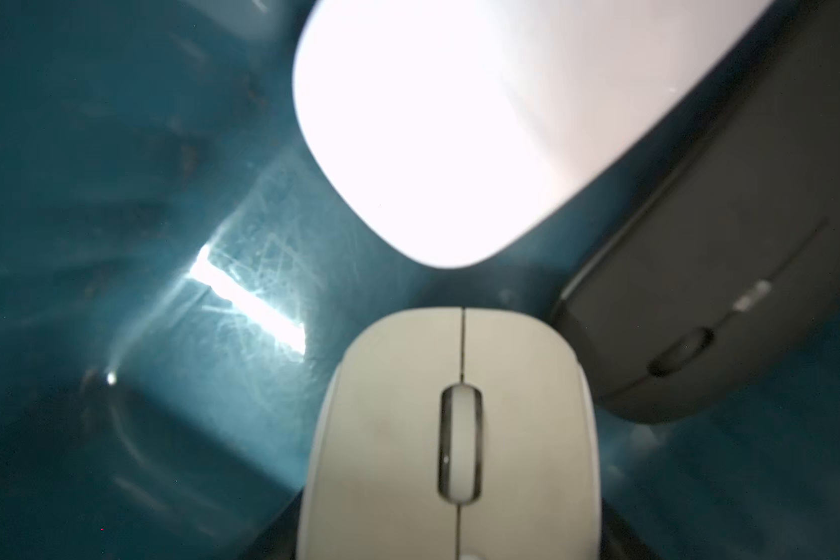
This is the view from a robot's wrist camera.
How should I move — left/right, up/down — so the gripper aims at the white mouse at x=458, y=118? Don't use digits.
zero millimetres right, eighty-seven millimetres up
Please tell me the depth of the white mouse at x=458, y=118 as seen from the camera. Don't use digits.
sixty-six millimetres
